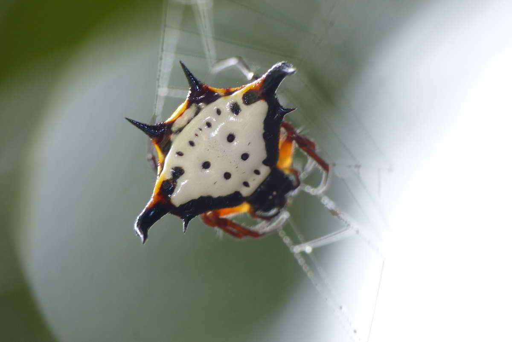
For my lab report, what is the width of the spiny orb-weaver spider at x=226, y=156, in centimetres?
1.1 cm
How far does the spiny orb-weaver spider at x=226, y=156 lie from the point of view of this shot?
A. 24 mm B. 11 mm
A
